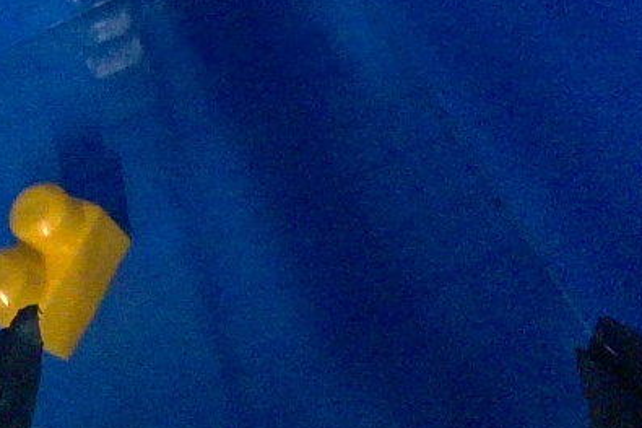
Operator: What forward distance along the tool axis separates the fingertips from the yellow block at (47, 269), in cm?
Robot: 15.4 centimetres
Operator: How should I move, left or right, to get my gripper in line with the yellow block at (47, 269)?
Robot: left
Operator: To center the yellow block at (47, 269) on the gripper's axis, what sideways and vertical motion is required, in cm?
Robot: left by 9.2 centimetres and down by 9.7 centimetres
